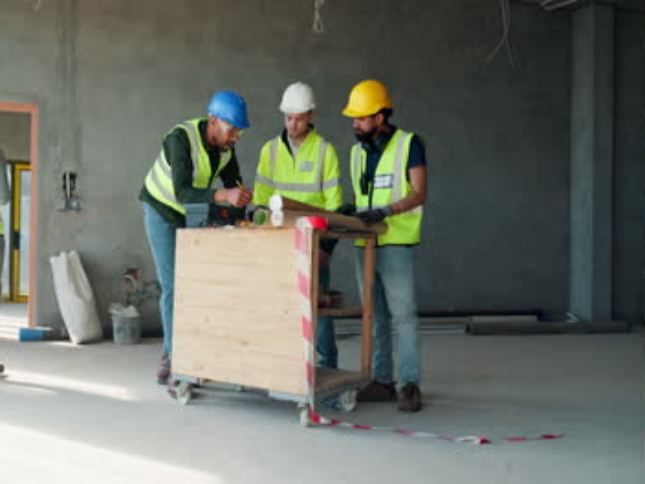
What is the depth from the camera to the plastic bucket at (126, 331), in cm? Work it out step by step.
Edges: (111, 328), (141, 328)
Real span across the view ~ 26.1 cm
Span in pixels = 141 - 111 = 30 px
Focal length ~ 690 px
Distance from the camera = focal length * real span / span in pixels = 690 * 26.1 / 30 = 600.3 cm
